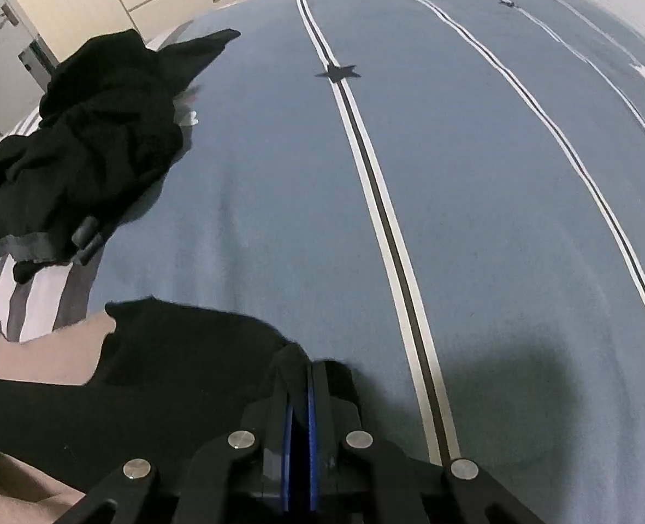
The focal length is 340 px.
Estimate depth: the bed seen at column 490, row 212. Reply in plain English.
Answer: The depth of the bed seen at column 490, row 212 is 0.20 meters.
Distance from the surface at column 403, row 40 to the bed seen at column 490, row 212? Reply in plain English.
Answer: Between the bed seen at column 490, row 212 and the surface at column 403, row 40, the distance is 0.26 meters.
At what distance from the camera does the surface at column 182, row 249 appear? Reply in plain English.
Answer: The distance from the camera to the surface at column 182, row 249 is 0.23 meters.
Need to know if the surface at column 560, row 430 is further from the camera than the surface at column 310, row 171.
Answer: No.
